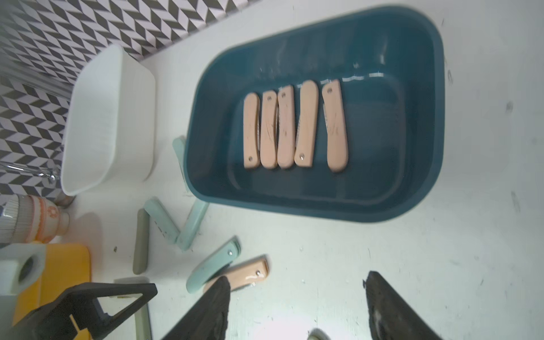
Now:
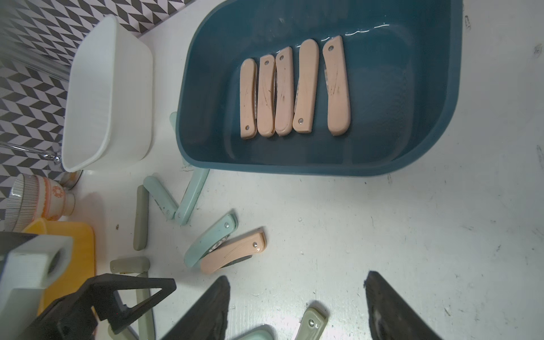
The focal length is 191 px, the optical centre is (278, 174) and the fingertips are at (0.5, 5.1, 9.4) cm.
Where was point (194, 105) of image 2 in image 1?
[200, 139]
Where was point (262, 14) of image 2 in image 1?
[266, 59]
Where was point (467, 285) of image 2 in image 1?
[455, 316]
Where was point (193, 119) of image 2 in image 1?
[199, 152]
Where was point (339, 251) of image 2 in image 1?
[338, 281]
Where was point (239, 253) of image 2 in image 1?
[242, 280]
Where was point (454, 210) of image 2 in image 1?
[442, 246]
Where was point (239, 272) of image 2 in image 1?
[242, 298]
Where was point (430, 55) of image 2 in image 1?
[419, 109]
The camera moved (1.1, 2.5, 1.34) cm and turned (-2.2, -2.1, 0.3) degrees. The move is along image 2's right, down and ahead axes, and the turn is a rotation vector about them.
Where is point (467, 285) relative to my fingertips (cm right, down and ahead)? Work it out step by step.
Same point in image 1: (455, 316)
Lens distortion: small, but non-square pixels can throw off triangulation
Depth by eye ≈ 14.0 cm
Right of the camera ≈ 13.9 cm
Down from the camera ≈ 7.6 cm
Offset = (right, down, depth) - fingertips = (13.9, 7.6, 14.0) - (0.5, 5.1, 9.4) = (13.4, 2.5, 4.6) cm
Between the fingers? no
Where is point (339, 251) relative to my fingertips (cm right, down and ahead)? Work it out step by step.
Same point in image 1: (338, 281)
Lens distortion: small, but non-square pixels can throw off triangulation
Depth by eye ≈ 18.0 cm
Right of the camera ≈ 5.7 cm
Down from the camera ≈ 6.8 cm
Offset = (right, down, depth) - fingertips = (5.7, 6.8, 18.0) - (0.5, 5.1, 9.4) = (5.2, 1.7, 8.6) cm
Between the fingers? no
